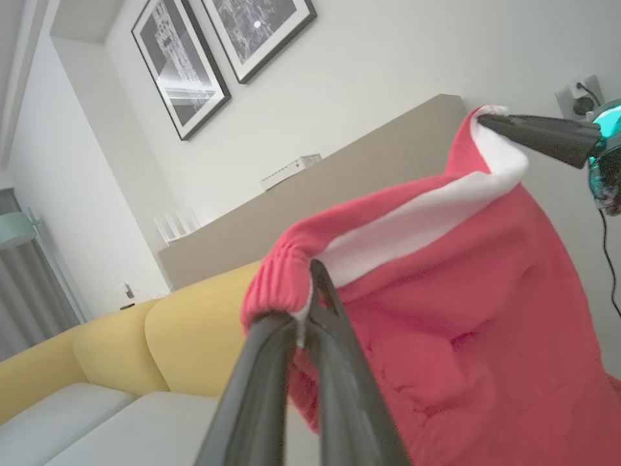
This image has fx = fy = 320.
What's the additional depth of the point at column 19, row 237 compared with the point at column 116, row 24? 0.66m
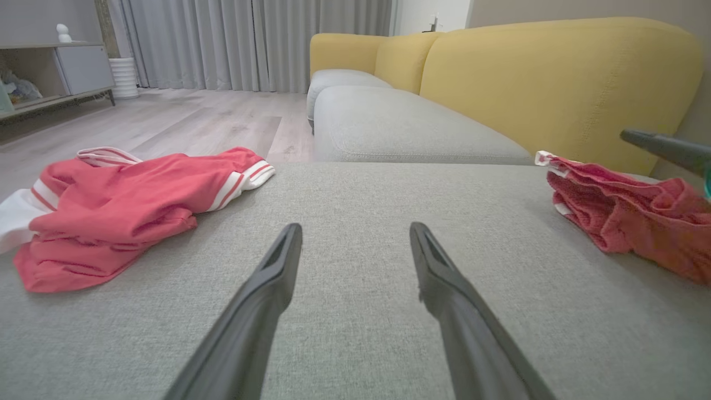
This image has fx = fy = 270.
What's the additional depth of the yellow backrest at column 555, row 83 compared with the point at column 611, row 248? 0.44m
